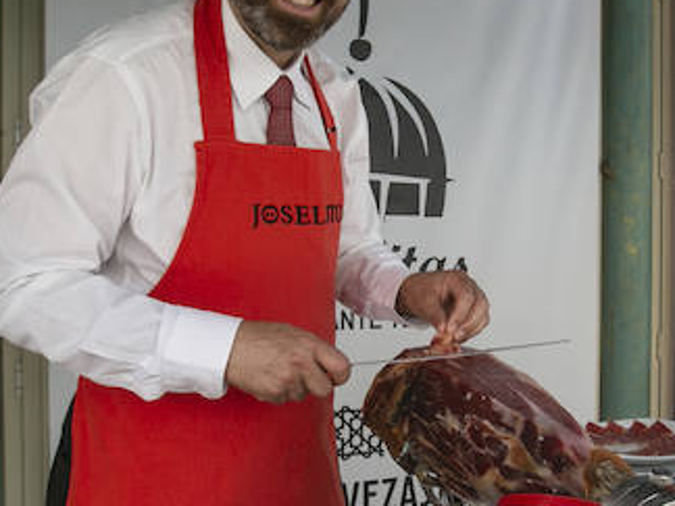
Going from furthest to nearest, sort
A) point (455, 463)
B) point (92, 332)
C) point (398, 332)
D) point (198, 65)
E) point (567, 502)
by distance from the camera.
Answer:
1. point (398, 332)
2. point (198, 65)
3. point (92, 332)
4. point (455, 463)
5. point (567, 502)

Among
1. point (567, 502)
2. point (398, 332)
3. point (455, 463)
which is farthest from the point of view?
point (398, 332)

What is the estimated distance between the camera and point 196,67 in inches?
64.2

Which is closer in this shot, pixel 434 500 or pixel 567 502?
pixel 567 502

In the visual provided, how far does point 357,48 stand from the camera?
3.06 m

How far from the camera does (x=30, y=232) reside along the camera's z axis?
1.45 meters

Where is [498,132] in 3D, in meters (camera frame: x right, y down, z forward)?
(0.60, -0.44, 3.20)

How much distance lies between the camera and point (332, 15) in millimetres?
1642

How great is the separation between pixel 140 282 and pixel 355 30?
1683 millimetres

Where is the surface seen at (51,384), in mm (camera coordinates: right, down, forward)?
(-829, 397, 2806)

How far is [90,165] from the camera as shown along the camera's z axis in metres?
1.50

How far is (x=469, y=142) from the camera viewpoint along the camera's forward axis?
3.17 meters

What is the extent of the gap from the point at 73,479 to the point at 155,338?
43 cm

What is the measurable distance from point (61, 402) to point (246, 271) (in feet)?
4.72

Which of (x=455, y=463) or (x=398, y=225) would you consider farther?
(x=398, y=225)

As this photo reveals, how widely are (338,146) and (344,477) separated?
1.56 m

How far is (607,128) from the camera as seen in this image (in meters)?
3.43

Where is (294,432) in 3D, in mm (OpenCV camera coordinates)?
(-69, 330, 1644)

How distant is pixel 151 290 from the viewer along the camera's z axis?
1.61 meters

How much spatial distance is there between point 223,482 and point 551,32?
91.5 inches

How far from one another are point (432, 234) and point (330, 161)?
1509mm

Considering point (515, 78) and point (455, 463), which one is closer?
point (455, 463)

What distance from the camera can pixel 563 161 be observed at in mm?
3280
